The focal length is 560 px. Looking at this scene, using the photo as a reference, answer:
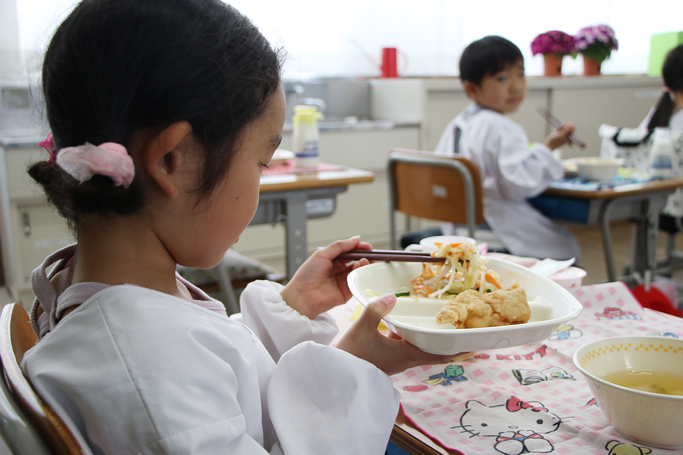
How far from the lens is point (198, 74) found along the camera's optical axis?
1.79 ft

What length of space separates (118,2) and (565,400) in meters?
0.66

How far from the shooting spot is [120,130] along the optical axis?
532mm

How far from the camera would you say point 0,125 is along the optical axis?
3092 mm

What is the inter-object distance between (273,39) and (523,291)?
0.43m

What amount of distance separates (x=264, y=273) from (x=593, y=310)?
137 centimetres

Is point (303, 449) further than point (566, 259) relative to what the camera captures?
No

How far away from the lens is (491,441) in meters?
0.60

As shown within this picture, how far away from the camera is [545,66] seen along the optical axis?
4148mm

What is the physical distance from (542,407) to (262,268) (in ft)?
5.21

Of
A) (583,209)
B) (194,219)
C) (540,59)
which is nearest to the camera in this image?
(194,219)

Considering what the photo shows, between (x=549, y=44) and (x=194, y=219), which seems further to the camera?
(x=549, y=44)

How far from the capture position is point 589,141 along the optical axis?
4.45 m

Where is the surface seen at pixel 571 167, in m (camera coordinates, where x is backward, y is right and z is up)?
(-2.50, 1.03, 0.27)

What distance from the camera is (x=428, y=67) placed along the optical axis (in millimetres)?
4309

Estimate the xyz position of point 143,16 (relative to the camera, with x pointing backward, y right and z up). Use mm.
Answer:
(-528, -186, 199)

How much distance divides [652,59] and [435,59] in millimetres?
1845

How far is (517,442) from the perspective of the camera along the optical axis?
598 millimetres

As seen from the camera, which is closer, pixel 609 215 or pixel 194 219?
pixel 194 219

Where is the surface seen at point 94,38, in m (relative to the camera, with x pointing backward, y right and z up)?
(-0.52, -0.23, 0.18)

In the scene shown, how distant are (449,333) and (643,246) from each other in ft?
7.51

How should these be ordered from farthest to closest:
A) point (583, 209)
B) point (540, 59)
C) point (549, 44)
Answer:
point (540, 59) > point (549, 44) > point (583, 209)

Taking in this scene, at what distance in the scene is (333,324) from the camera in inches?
35.7
